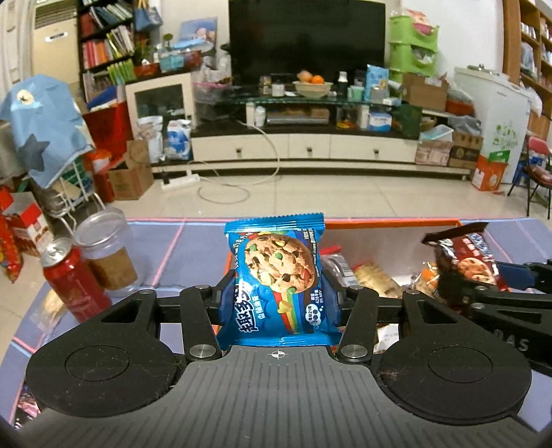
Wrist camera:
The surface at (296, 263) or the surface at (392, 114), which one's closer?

The surface at (296, 263).

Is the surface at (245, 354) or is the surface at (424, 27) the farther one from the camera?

The surface at (424, 27).

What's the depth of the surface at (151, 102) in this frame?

Approx. 1.40 m.

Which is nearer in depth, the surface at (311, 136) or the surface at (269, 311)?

The surface at (269, 311).

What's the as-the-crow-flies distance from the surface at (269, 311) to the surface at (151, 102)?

Approx. 1.72 m.

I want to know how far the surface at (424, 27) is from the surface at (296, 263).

Approx. 1.98 m.

